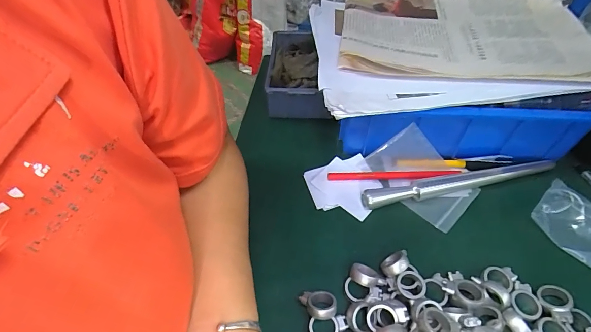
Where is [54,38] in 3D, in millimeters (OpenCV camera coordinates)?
(-101, -53, 137)

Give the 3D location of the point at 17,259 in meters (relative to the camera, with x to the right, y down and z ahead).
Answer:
(-0.114, 0.038, 0.134)

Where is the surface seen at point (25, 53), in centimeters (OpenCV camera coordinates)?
(-10.3, -4.3, 12.5)

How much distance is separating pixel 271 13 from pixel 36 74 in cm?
203.5

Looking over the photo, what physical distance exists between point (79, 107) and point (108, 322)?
4.30 inches

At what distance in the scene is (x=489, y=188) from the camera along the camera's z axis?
37.9 cm

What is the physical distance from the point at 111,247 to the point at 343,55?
0.982 ft

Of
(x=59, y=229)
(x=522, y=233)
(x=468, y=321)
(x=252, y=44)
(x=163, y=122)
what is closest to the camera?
(x=59, y=229)

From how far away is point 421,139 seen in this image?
0.379 meters

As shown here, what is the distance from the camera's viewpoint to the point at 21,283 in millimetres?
137

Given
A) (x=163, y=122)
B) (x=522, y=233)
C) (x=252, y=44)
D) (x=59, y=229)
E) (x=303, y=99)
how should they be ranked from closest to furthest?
(x=59, y=229), (x=163, y=122), (x=522, y=233), (x=303, y=99), (x=252, y=44)

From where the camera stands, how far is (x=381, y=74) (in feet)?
1.232

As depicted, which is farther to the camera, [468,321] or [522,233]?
[522,233]

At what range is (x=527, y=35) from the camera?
38.0 cm

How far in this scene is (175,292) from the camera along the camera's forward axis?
0.702 ft

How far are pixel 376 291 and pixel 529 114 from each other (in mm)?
242

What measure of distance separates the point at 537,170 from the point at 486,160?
0.064 m

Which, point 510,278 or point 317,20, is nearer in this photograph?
point 510,278

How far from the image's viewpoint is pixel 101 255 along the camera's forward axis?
0.161 meters

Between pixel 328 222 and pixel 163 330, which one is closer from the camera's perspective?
pixel 163 330

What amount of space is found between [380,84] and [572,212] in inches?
9.65

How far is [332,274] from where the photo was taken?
0.318 meters

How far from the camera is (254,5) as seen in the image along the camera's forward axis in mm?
1962
